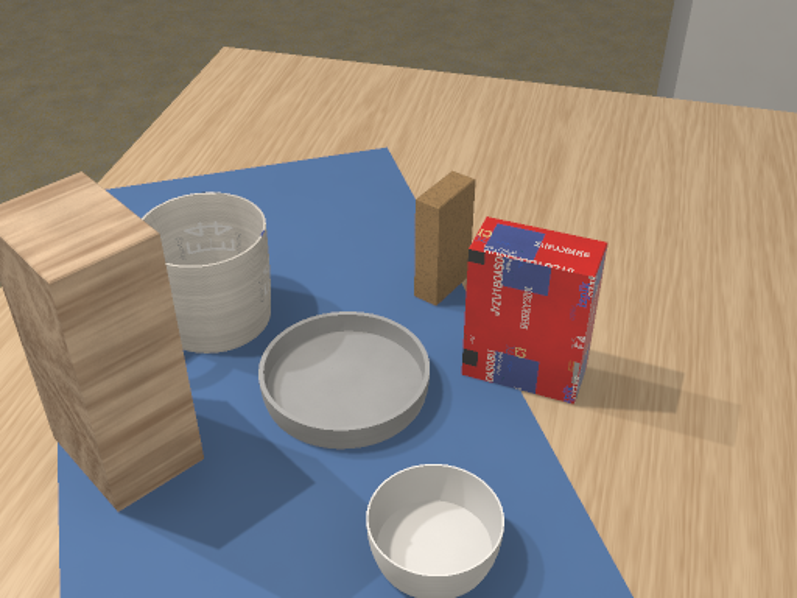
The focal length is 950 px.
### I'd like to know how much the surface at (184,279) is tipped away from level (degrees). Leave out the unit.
90

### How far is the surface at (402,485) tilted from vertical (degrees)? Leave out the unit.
6

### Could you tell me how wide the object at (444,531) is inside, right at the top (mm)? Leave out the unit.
68

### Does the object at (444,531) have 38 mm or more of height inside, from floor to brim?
no

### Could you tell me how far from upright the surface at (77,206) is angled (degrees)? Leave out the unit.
90

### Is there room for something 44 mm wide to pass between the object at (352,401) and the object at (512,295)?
no

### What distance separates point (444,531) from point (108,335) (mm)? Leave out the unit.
203

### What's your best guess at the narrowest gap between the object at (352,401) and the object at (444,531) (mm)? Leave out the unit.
44

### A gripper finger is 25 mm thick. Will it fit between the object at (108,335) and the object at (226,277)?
no

